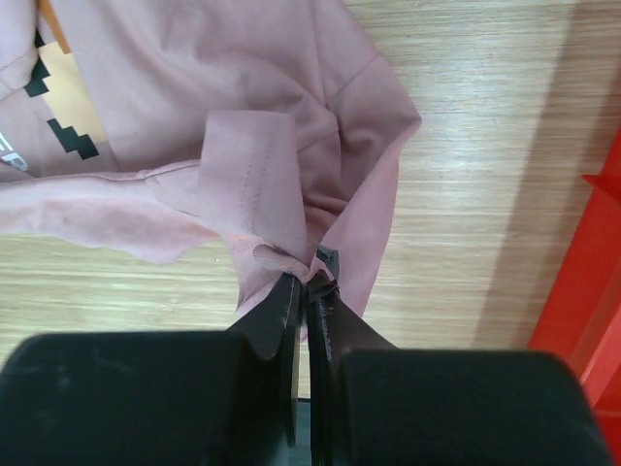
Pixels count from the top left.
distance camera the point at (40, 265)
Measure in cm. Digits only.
28.6
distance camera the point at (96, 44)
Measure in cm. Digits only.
18.6
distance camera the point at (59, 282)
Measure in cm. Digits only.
29.3
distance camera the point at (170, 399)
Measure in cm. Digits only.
3.2
